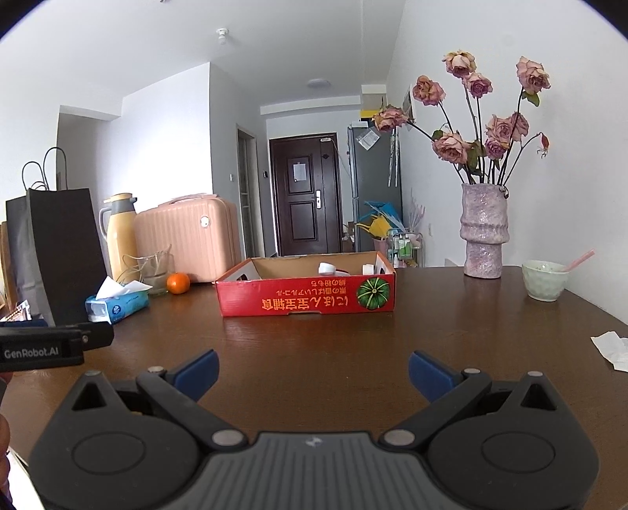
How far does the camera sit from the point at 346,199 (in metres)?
4.834

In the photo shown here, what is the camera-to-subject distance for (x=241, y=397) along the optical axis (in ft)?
0.993

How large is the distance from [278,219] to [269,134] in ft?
5.102

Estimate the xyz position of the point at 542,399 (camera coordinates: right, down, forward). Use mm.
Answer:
(69, 35, 63)

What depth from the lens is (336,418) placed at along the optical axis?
0.262m

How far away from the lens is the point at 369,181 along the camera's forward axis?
3095 millimetres

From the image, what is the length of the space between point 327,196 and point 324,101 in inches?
65.79

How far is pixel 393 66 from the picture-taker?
2447 mm

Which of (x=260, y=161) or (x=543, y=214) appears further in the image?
(x=260, y=161)

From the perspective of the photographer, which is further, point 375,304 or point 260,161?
point 260,161

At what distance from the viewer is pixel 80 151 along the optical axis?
2.843 m

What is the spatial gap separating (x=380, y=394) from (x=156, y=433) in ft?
0.908

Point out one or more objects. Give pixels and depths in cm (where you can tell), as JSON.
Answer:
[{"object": "small bowl", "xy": [544, 281], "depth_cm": 45.3}, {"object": "paper scrap", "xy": [612, 347]}, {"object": "red cardboard box", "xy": [306, 298], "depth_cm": 51.6}, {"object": "flower vase", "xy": [484, 235], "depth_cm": 62.5}]

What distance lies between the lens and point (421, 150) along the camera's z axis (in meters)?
1.972

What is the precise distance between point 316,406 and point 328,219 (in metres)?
4.854

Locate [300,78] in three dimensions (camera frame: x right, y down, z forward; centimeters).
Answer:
(-20.1, -276.1, 322.7)

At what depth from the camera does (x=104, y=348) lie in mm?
410

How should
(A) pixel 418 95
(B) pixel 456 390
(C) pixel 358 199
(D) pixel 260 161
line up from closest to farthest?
(B) pixel 456 390, (A) pixel 418 95, (C) pixel 358 199, (D) pixel 260 161
